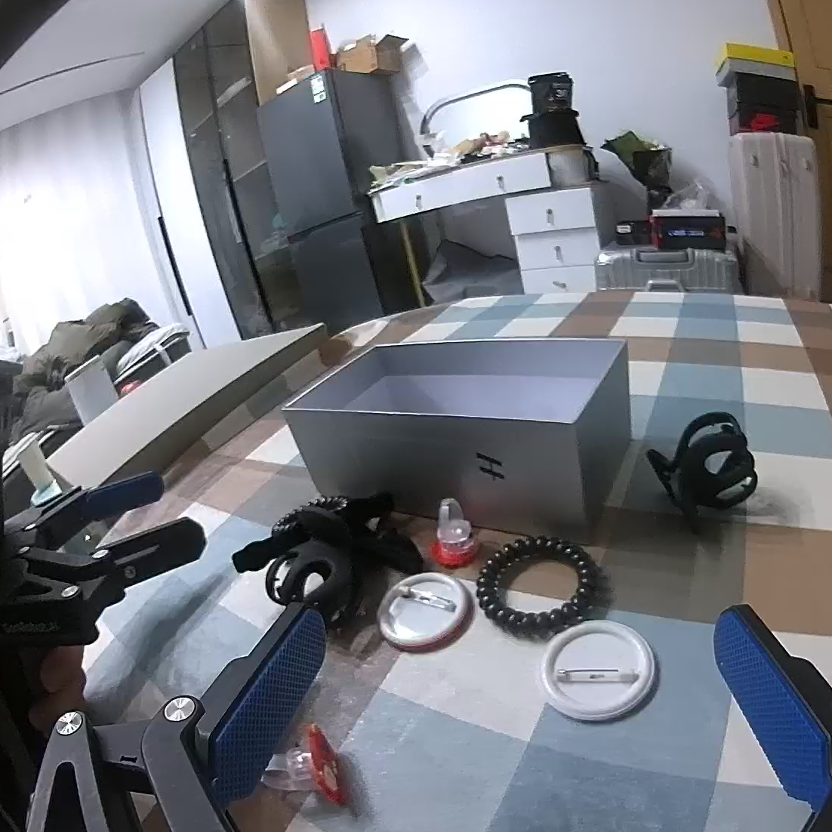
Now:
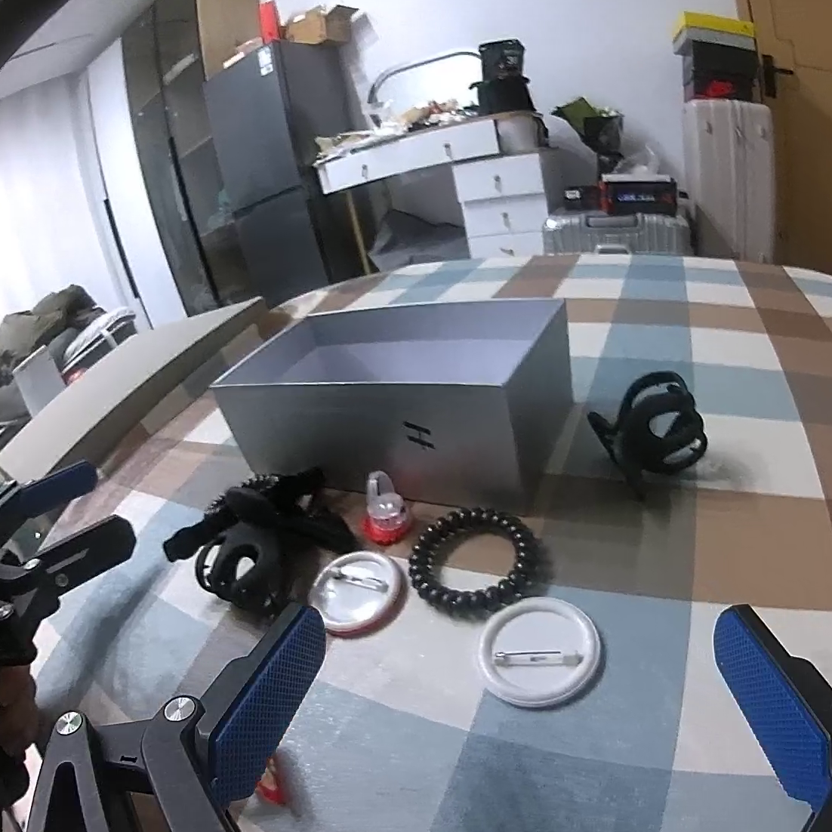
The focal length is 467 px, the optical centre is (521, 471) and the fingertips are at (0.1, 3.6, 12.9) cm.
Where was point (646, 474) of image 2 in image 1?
[701, 509]
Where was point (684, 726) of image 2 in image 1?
[728, 742]
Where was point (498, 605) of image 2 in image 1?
[561, 627]
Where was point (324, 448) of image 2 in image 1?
[394, 473]
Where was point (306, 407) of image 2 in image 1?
[376, 434]
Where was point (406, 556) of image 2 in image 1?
[474, 578]
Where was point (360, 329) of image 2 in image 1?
[427, 361]
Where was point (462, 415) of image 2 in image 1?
[532, 449]
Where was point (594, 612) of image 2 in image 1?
[649, 635]
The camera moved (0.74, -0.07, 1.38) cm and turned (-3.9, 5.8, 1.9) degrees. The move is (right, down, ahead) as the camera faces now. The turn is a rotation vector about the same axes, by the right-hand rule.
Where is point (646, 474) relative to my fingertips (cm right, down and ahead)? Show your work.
Same point in image 1: (701, 509)
Lens distortion: small
With the camera's turn undone = (701, 509) rotated by (3.9, -5.8, -1.9) degrees = (649, 471)
Shift in x = 649 - 646 = 3 px, too small to triangulate
Depth: about 21.5 cm
Right of the camera: about 5.9 cm
Down from the camera: about 0.1 cm
Offset = (right, down, depth) - fingertips = (5.9, 0.1, 21.5) - (0.1, 3.6, 12.9) = (5.8, -3.5, 8.6) cm
Is that point where the fingertips would close? no
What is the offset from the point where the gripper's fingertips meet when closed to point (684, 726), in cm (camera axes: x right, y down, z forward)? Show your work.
Same point in image 1: (728, 742)
Lens distortion: too large to triangulate
Depth: about 12.2 cm
Right of the camera: about 5.0 cm
Down from the camera: about 7.8 cm
Offset = (right, down, depth) - fingertips = (5.0, 7.8, 12.2) - (0.1, 3.6, 12.9) = (4.9, 4.2, -0.7) cm
Is that point where the fingertips would close? no
